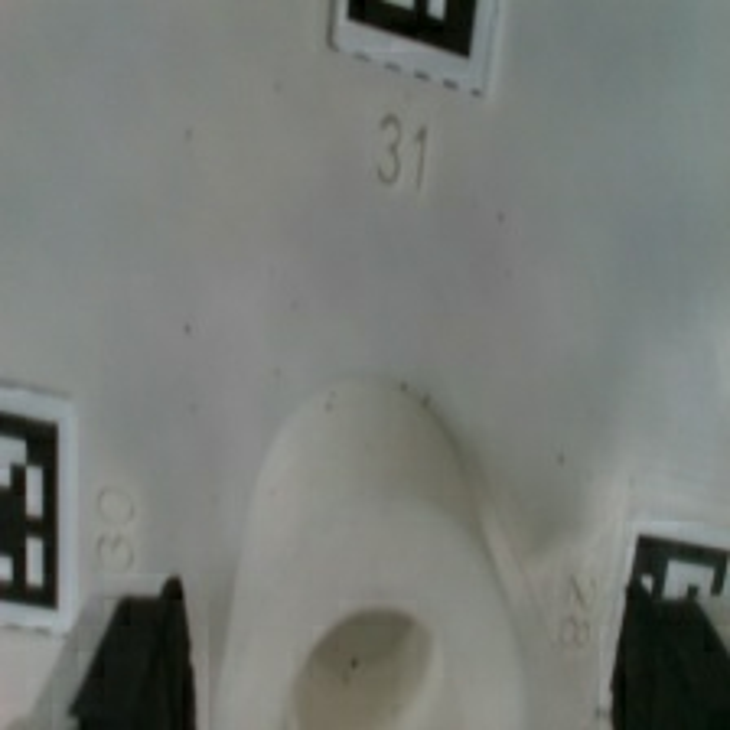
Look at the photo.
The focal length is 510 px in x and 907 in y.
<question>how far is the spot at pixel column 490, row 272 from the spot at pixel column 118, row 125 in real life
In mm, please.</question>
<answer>59mm</answer>
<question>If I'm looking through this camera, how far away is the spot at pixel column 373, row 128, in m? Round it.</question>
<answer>0.08m</answer>
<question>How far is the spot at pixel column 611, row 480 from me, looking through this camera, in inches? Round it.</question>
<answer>4in</answer>
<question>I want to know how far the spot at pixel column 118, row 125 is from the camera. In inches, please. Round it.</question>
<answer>3in</answer>
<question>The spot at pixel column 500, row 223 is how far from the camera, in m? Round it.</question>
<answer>0.08m</answer>
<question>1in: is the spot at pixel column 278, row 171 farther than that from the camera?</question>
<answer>Yes</answer>
